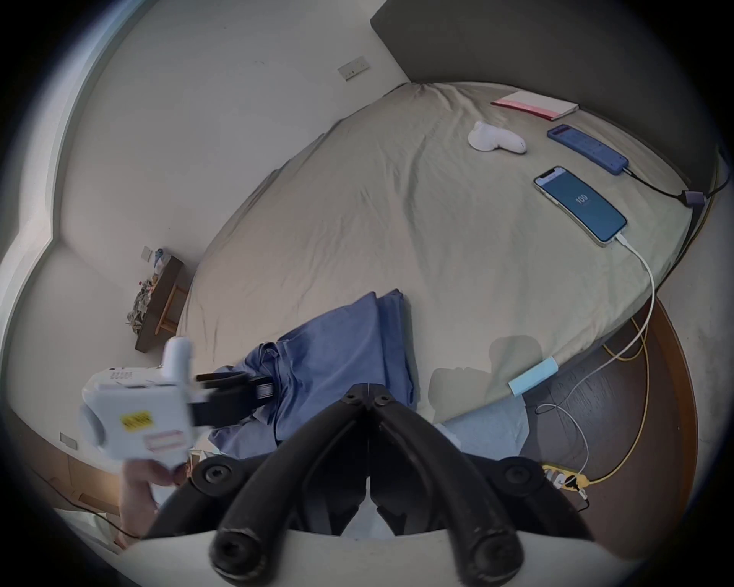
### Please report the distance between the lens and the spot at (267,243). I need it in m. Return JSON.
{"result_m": 0.635}

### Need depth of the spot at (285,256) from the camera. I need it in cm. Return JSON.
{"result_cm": 51.6}

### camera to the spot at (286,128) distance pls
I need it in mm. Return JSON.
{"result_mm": 1047}

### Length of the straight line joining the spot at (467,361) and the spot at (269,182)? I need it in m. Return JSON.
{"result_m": 1.388}

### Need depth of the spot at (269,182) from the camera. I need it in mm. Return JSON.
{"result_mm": 1133}

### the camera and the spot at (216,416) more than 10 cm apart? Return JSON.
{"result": true}

